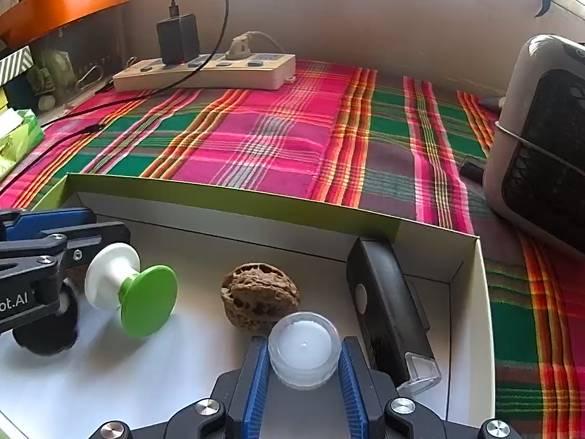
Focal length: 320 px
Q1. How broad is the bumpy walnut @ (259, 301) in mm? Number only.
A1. 29

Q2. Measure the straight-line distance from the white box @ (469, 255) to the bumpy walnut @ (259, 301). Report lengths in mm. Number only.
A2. 93

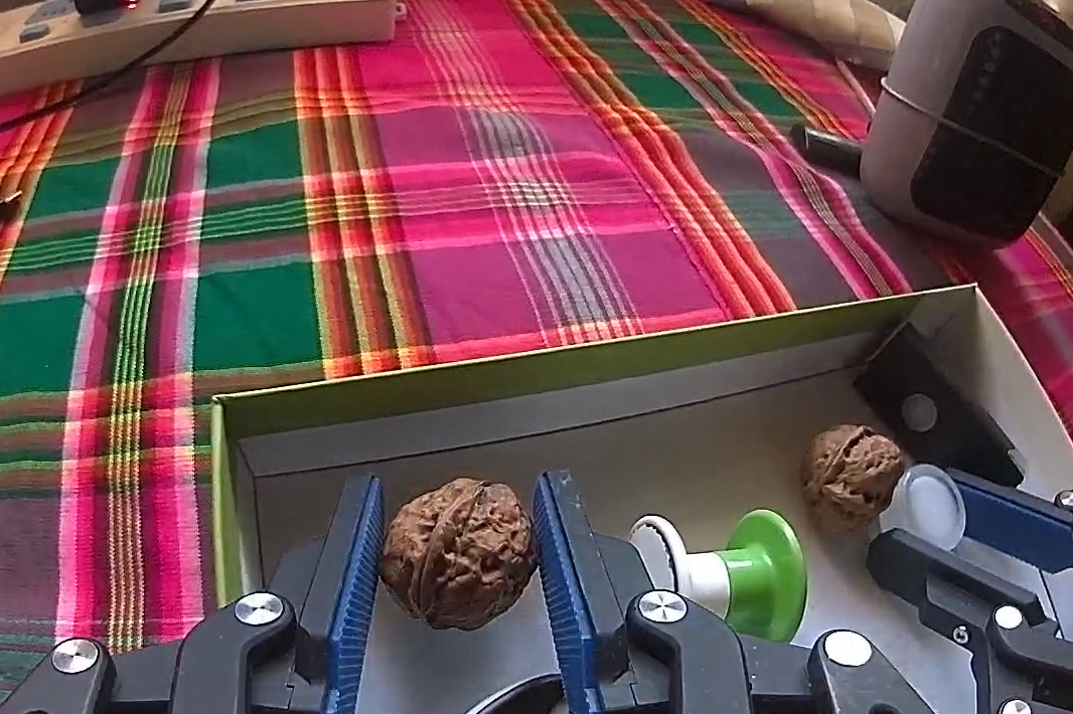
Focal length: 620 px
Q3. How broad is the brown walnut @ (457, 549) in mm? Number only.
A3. 29

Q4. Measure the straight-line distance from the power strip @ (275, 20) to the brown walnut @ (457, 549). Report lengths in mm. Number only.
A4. 260

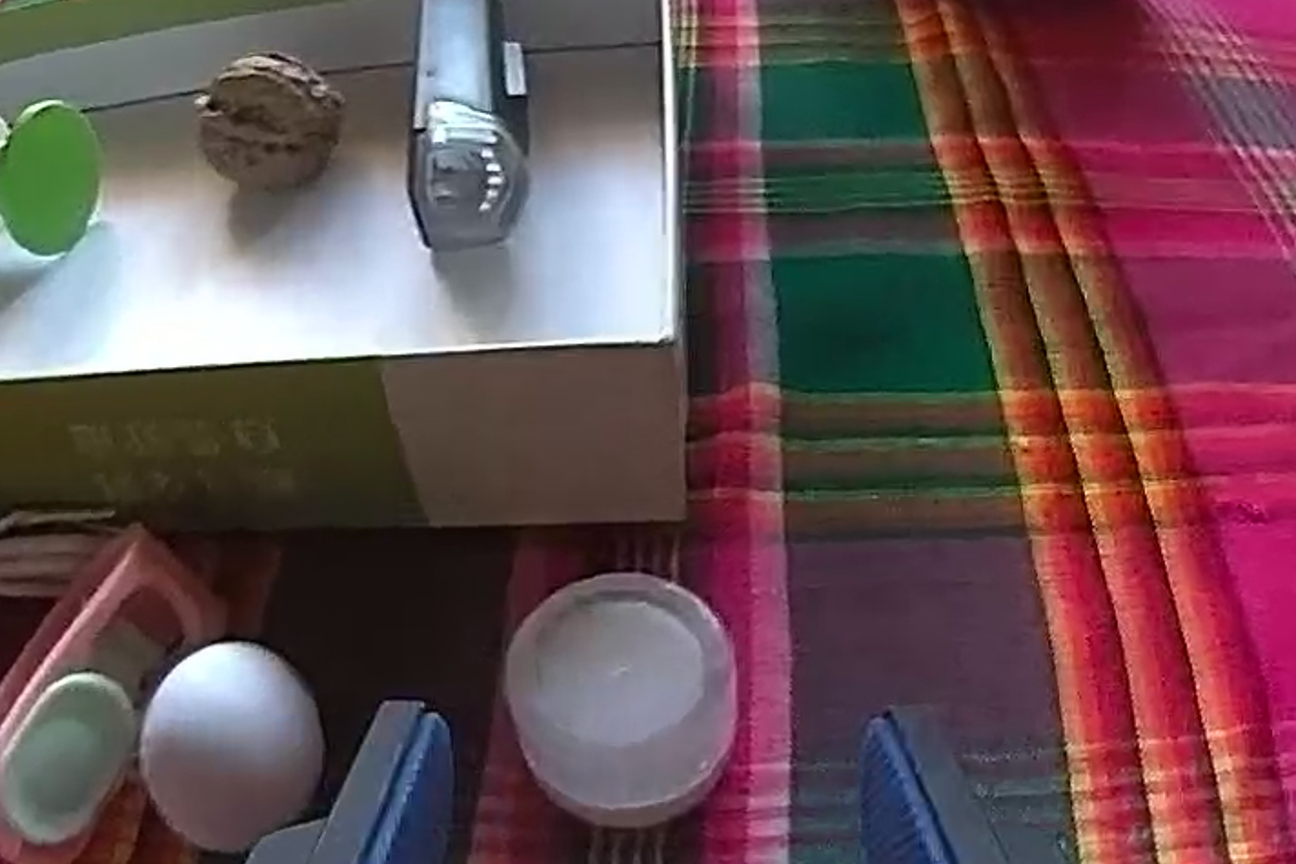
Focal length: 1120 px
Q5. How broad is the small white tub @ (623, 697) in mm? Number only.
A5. 27

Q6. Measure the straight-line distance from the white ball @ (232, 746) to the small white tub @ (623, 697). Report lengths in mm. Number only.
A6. 46

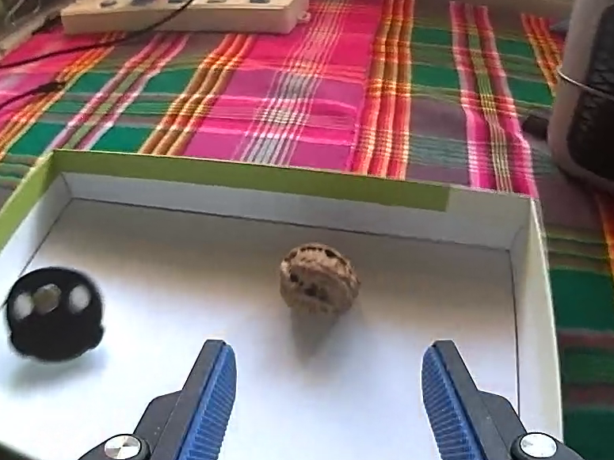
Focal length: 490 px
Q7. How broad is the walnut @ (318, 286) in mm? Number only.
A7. 31

